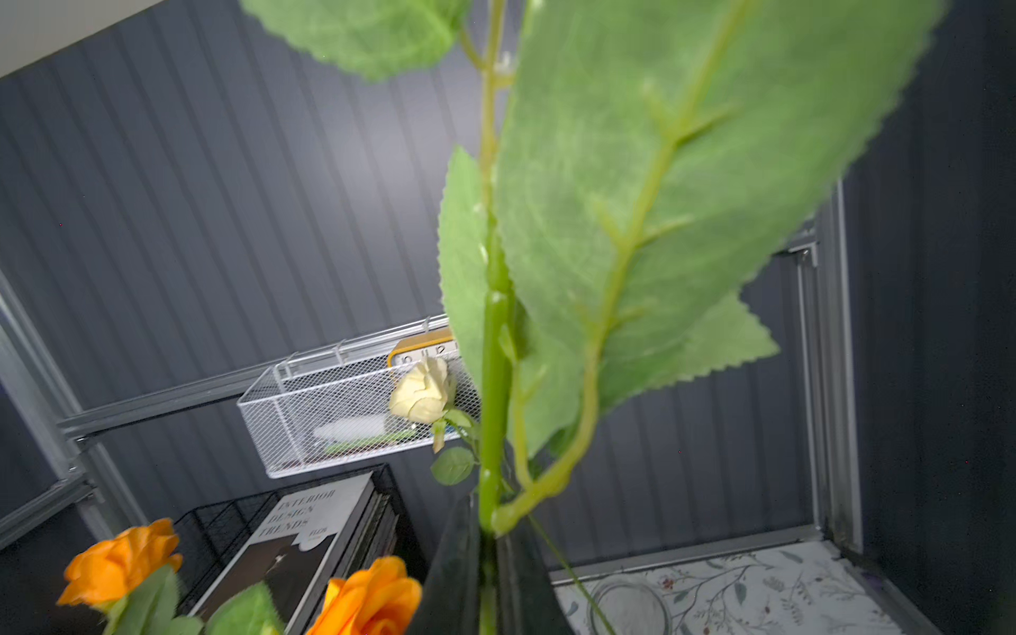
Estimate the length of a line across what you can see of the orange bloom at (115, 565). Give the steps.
Physical size ~ 4.6 cm
Opposite edges: (103, 541), (129, 592)
Size in the image = sqrt((129 - 103)**2 + (592 - 541)**2) = 57 px
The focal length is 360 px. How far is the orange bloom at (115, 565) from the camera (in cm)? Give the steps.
Distance = focal length * physical size / size in the image = 360 * 4.6 / 57 = 29.1 cm
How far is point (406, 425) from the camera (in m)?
0.443
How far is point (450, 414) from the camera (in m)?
0.357
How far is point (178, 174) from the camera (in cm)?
50.8
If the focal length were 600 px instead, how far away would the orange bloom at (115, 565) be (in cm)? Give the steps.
Distance = focal length * physical size / size in the image = 600 * 4.6 / 57 = 48.4 cm
